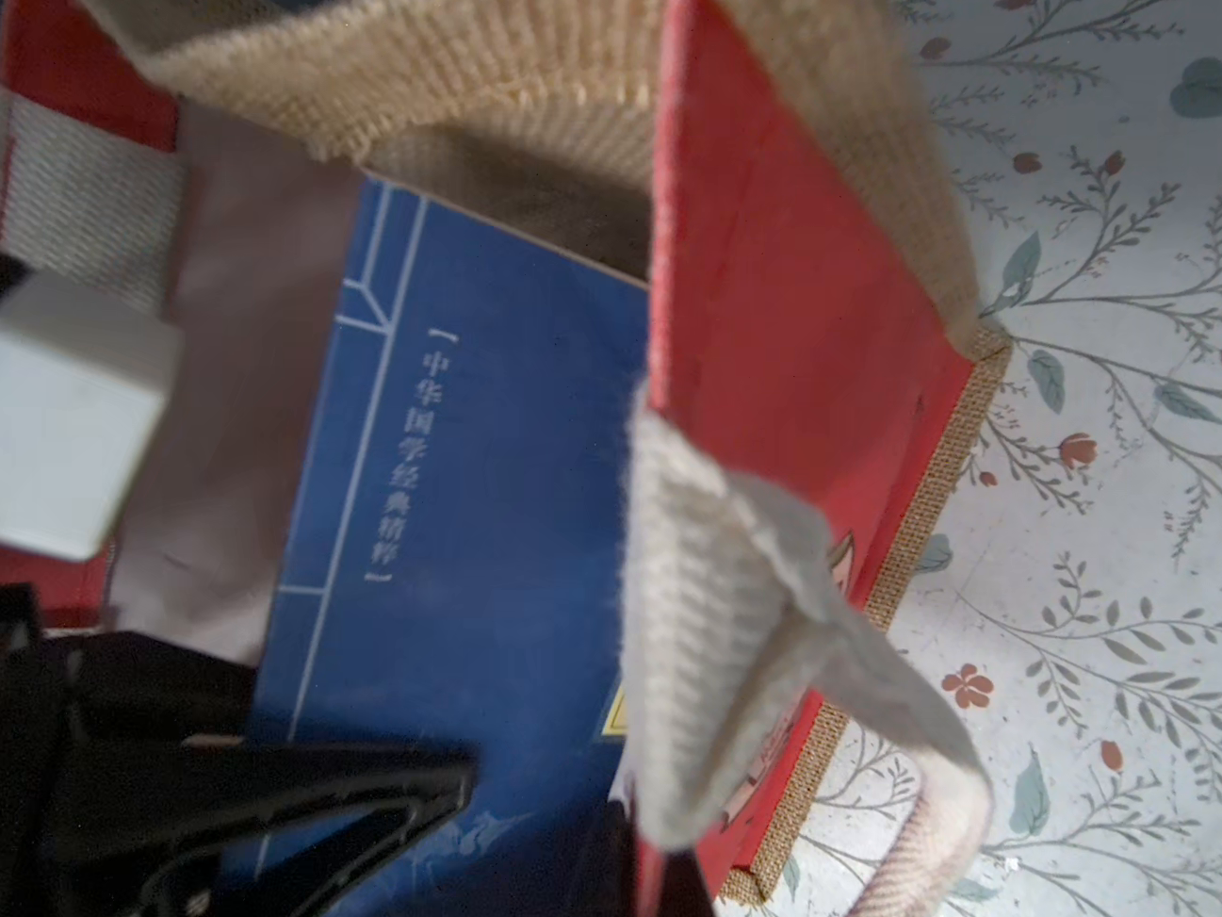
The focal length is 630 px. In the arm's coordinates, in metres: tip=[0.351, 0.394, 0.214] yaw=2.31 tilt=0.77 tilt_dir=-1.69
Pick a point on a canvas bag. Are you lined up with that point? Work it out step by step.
Canvas bag: at (482, 79)
Spot straight below the gripper: (908, 651)
Error right in the picture ≈ -0.009 m
Error up in the picture ≈ 0.099 m
Picture right, in the arm's axes = (cos(yaw), sin(yaw)) = (cos(2.31), sin(2.31)) = (-0.674, 0.739)
Picture up, in the arm's axes = (-sin(yaw), cos(yaw)) = (-0.739, -0.674)
Move = error right × picture right + error up × picture up = -0.009 × (-0.674, 0.739) + 0.099 × (-0.739, -0.674) = (-0.067, -0.073) m
Target = tip + move = (0.351, 0.394) + (-0.067, -0.073) = (0.284, 0.321) m
Distance to move = √((-0.067)² + (-0.073)²) = 0.099 m
Lined up (within 0.02 m)? 0.099 ≥ 0.02, so no
